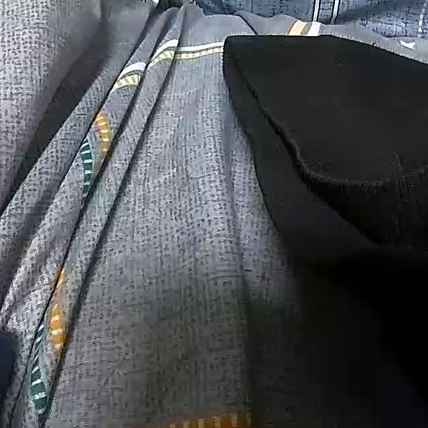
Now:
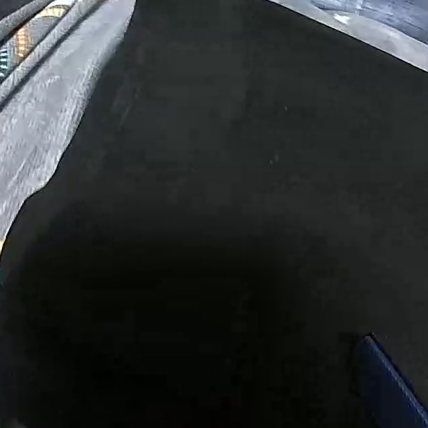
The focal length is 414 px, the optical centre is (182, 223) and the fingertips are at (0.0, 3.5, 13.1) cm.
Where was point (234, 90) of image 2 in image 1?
[387, 159]
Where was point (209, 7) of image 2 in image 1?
[315, 62]
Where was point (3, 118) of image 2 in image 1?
[120, 236]
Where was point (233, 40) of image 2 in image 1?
[352, 101]
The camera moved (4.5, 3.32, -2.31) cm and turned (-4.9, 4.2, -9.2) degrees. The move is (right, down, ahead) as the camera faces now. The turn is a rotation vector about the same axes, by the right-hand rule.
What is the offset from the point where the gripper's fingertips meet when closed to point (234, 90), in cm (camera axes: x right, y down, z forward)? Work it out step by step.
Match in image 1: (387, 159)
Lens distortion: too large to triangulate
Estimated depth: about 17.0 cm
Right of the camera: about 2.2 cm
Down from the camera: about -5.7 cm
From the fingertips = (right, down, depth) - fingertips = (2.2, -5.7, 17.0) - (0.0, 3.5, 13.1) = (2.2, -9.2, 3.9) cm
Between the fingers? no
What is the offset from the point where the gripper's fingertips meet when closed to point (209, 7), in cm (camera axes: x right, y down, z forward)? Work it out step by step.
Match in image 1: (315, 62)
Lens distortion: too large to triangulate
Estimated depth: about 20.1 cm
Right of the camera: about 1.5 cm
Down from the camera: about -11.6 cm
From the fingertips = (right, down, depth) - fingertips = (1.5, -11.6, 20.1) - (0.0, 3.5, 13.1) = (1.5, -15.1, 7.0) cm
Between the fingers? no
